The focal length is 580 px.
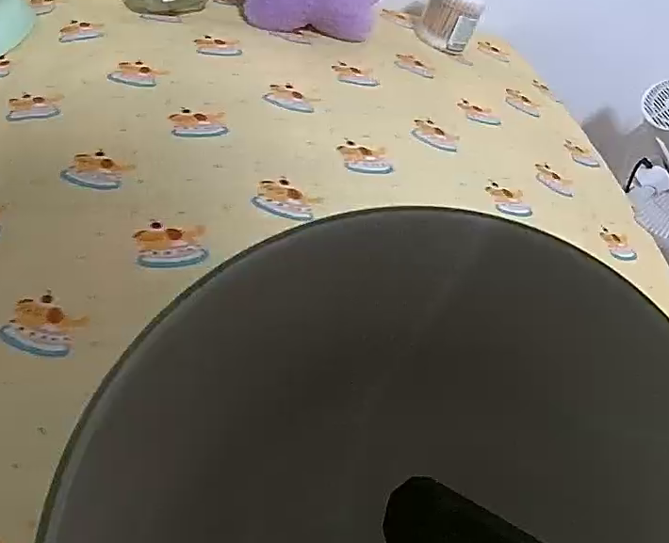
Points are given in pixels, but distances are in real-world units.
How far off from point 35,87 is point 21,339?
221 millimetres

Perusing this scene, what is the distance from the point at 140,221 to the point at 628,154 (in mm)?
893

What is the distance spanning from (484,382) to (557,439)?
0.065 feet

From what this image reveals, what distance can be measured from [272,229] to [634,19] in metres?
0.690

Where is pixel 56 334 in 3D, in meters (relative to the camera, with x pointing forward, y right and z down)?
(0.250, -0.130, 0.026)

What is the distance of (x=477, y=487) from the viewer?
112 millimetres

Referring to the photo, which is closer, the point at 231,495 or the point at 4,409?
the point at 231,495

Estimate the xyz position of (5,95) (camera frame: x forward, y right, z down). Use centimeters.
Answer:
(35.6, -22.2, -14.1)

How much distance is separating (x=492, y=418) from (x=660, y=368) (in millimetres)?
36

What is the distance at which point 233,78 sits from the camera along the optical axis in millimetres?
429

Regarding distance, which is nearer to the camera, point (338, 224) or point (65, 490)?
point (65, 490)

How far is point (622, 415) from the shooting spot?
0.102 metres

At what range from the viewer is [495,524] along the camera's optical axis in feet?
0.286

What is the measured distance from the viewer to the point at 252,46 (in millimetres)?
471

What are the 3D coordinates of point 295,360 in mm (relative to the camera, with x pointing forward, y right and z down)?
(95, -6, 15)

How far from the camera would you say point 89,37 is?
42.7 cm

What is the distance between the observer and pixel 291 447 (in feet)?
0.329

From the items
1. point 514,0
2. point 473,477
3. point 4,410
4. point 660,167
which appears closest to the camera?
point 473,477

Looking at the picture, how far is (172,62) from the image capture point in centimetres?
42.5

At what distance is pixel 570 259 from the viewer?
3.80 inches

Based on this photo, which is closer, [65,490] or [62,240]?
[65,490]

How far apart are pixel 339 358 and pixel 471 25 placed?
565 millimetres

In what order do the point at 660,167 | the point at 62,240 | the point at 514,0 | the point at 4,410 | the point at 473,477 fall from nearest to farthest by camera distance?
the point at 473,477, the point at 4,410, the point at 62,240, the point at 514,0, the point at 660,167
